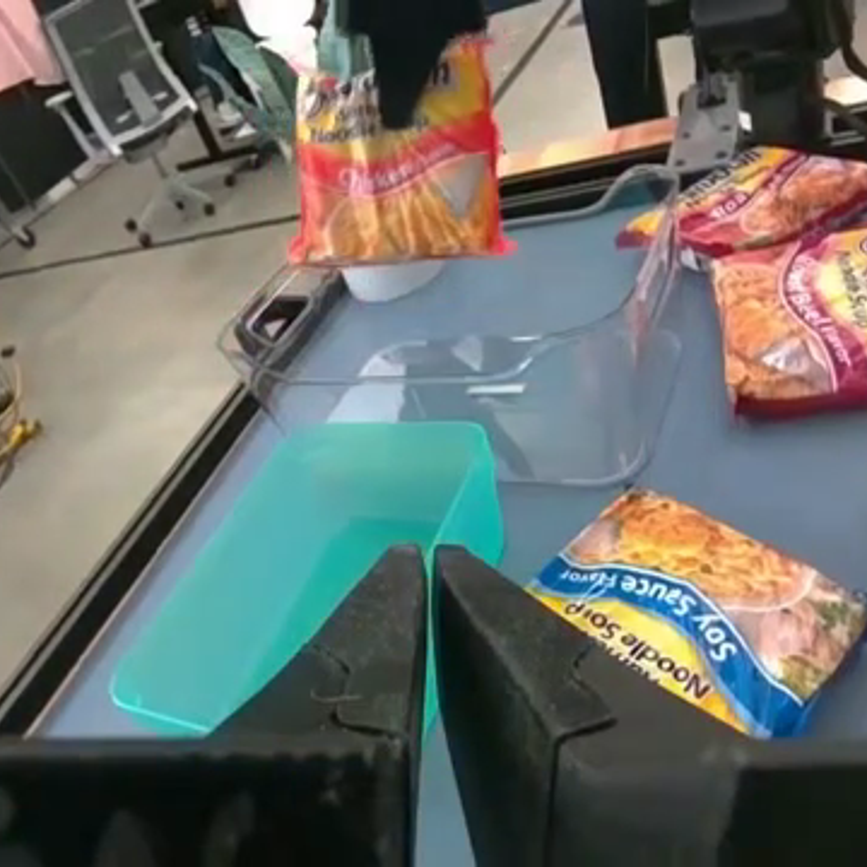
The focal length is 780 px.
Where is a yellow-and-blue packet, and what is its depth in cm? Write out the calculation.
Pixel: (730, 624)
Endpoints: (576, 537), (829, 677)
Apparent size = √((829 - 576)² + (677 - 537)²) = 289 px
Actual size ≈ 11.0 cm
Depth = focal length · actual size / apparent size = 780 · 11.0 / 289 = 29.7 cm
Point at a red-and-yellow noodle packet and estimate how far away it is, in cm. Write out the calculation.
Pixel: (400, 184)
Endpoints: (296, 161), (496, 145)
Apparent size = √((496 - 296)² + (161 - 145)²) = 201 px
Actual size ≈ 10.7 cm
Depth = focal length · actual size / apparent size = 780 · 10.7 / 201 = 41.5 cm
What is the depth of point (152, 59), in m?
3.83
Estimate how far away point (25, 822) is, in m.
0.04
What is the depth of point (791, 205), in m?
0.49
